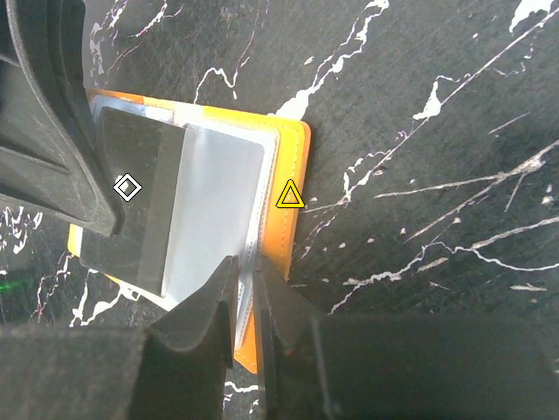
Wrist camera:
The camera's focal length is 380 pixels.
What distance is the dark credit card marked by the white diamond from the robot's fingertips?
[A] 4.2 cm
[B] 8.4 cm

B

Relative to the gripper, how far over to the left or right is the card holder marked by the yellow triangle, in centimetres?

Right: 1.7 cm

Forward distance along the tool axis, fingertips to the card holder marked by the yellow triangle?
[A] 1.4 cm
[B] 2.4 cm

A

